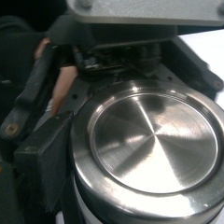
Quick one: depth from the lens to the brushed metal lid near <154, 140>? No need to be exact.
74 mm or so.
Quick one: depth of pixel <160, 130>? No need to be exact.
77 mm or so.
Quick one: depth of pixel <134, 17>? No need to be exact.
76 mm or so.
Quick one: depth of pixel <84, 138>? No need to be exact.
76 mm or so.
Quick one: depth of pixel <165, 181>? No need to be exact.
65 mm or so.
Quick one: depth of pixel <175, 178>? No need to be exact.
65 mm or so.
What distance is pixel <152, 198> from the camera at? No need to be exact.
I'd say 61 mm.
